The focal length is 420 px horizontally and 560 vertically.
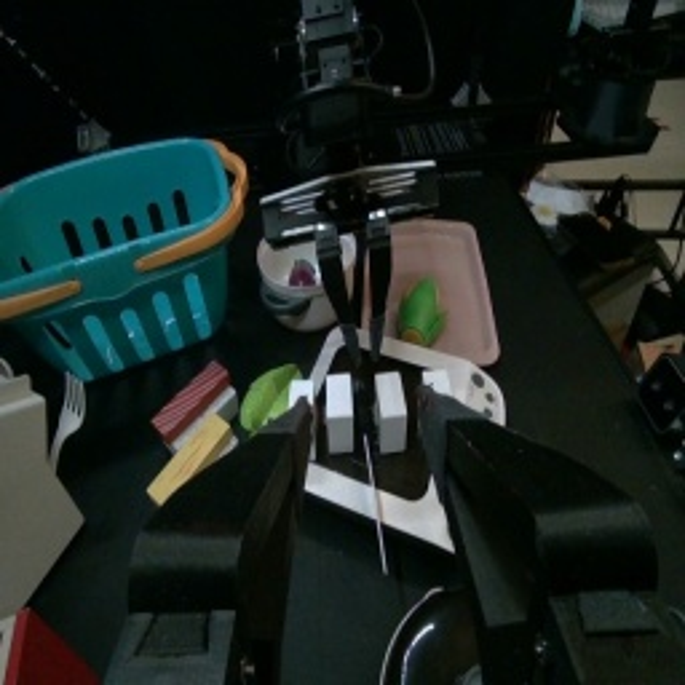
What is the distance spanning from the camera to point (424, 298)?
1.569 feet

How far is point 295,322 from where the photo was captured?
19.46 inches

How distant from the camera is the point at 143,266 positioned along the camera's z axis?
0.395 meters

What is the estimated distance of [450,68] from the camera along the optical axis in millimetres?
805

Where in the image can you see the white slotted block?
[405,418]

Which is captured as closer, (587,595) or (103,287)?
(587,595)

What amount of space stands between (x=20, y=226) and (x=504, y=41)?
80.8 centimetres

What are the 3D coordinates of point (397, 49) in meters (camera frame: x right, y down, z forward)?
(0.100, -0.416, 0.781)

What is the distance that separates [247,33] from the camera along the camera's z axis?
2.437 feet

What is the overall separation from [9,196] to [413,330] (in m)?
0.470

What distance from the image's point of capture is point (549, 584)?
0.068 meters

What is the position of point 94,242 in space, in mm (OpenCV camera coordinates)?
(-326, -102, 545)

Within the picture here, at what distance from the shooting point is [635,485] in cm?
37.0

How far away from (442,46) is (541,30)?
7.25 inches

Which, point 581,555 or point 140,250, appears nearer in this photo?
point 581,555

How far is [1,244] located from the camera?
0.459 meters

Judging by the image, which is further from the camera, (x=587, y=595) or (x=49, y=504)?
(x=49, y=504)

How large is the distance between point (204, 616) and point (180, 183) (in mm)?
546
